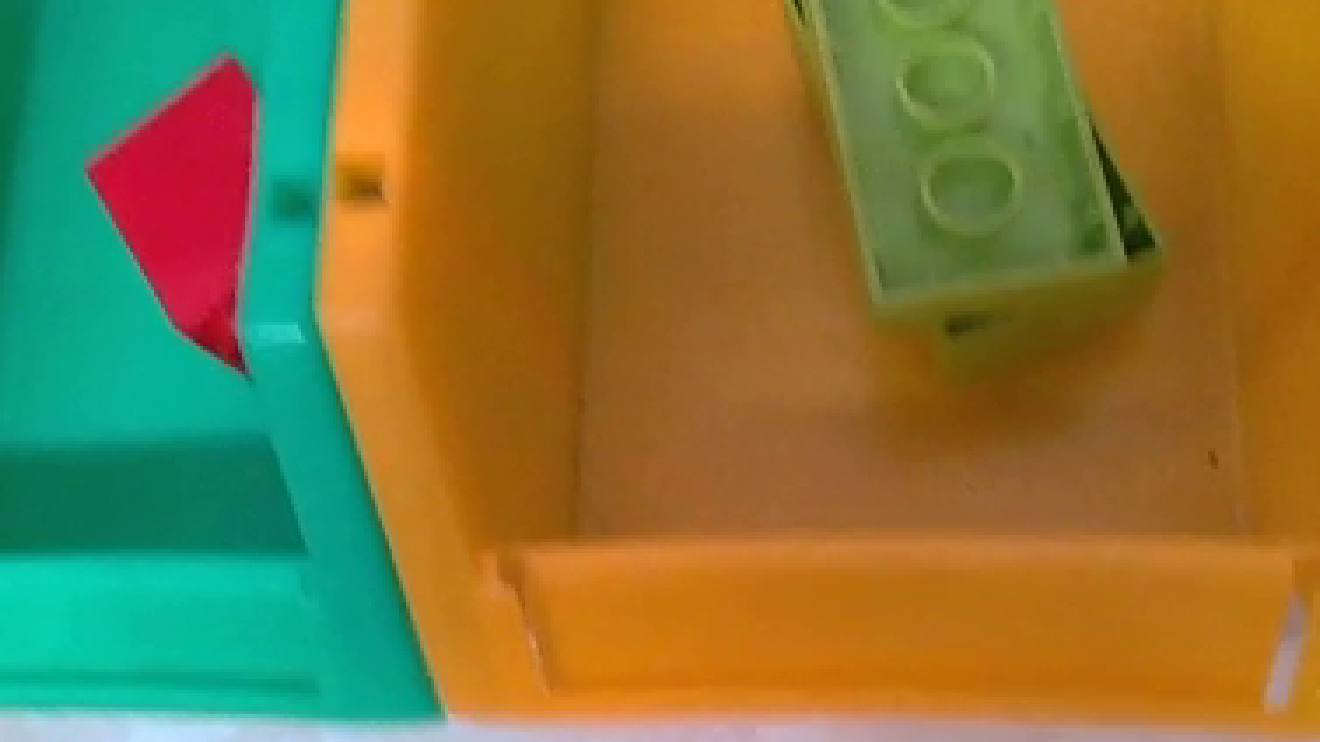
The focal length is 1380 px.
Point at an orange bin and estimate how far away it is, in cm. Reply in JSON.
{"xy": [677, 488], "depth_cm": 21.8}
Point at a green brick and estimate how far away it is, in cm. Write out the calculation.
Pixel: (933, 19)
Edges: (835, 127), (1069, 67)
Span in the image = sqrt((1069 - 835)^2 + (127 - 67)^2) = 242 px
Actual span ≈ 3.1 cm
Depth = focal length * actual span / span in the image = 1380 * 3.1 / 242 = 17.7 cm
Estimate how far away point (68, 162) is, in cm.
27.2
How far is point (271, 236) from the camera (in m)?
0.161
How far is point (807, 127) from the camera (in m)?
0.227
